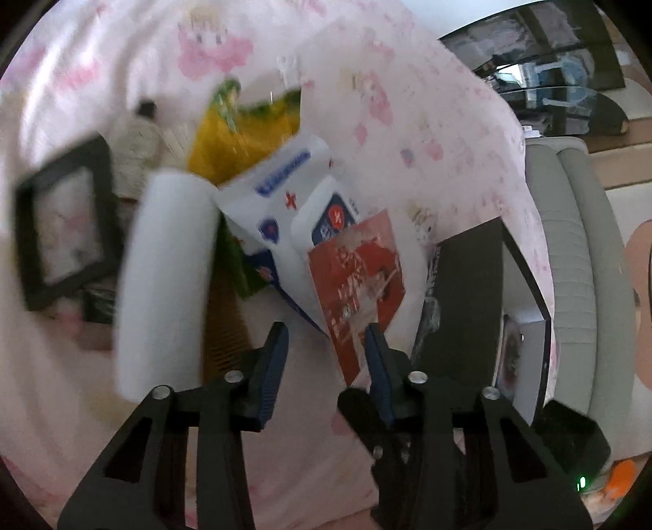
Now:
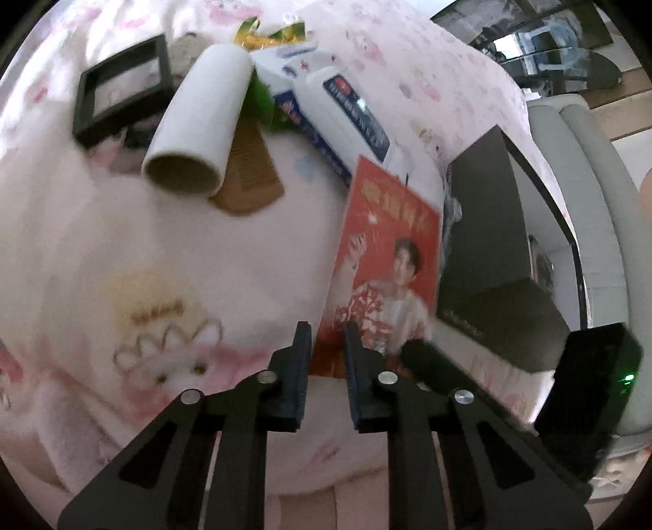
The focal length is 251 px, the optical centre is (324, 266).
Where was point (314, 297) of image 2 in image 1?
[287, 444]
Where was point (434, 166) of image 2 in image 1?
[422, 255]
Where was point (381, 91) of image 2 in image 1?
[382, 171]
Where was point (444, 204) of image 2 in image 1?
[424, 301]
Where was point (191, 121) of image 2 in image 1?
[156, 358]
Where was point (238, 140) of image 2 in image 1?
[209, 308]
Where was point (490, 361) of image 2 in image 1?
hidden
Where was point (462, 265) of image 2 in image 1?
hidden
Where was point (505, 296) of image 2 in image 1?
hidden
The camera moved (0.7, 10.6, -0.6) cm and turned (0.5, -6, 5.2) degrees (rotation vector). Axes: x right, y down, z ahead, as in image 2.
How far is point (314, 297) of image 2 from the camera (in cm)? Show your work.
In image 1: (287, 444)
Lens distortion: too large to triangulate
Depth: about 14.4 cm
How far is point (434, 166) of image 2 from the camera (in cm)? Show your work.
In image 1: (422, 255)
Lens distortion: too large to triangulate
Depth: about 28.2 cm
